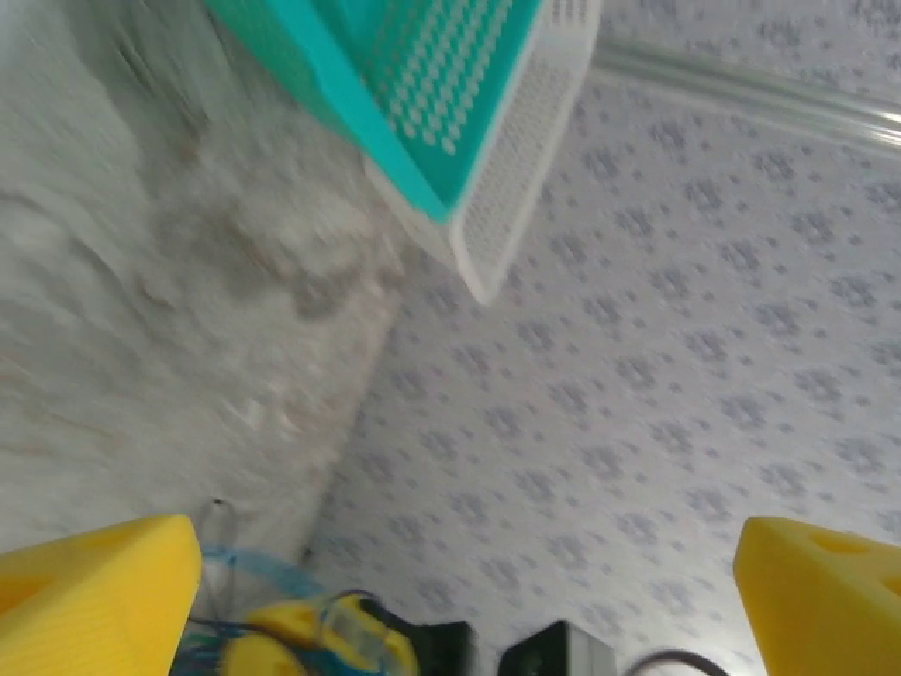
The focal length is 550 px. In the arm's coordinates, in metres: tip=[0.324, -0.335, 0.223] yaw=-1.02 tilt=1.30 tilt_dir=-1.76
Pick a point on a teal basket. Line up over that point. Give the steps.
Teal basket: at (408, 76)
Going straight down, the gripper lands: left of the image
Gap right in the image ≈ 0.266 m
Gap up in the image ≈ -0.160 m
Image right, in the arm's axes = (cos(yaw), sin(yaw)) = (cos(-1.02), sin(-1.02)) = (0.523, -0.852)
Image up, in the arm's axes = (-sin(yaw), cos(yaw)) = (0.852, 0.523)
Move = gap right · image right + gap up · image up = 0.266 · (0.523, -0.852) + (-0.160) · (0.852, 0.523) = (0.003, -0.310) m
Goal = tip + move = (0.324, -0.335) + (0.003, -0.310) = (0.327, -0.645) m
Length of the move = √(0.003² + (-0.310)²) = 0.310 m
Lined up already (within 0.02 m)? 0.310 ≥ 0.02, so no
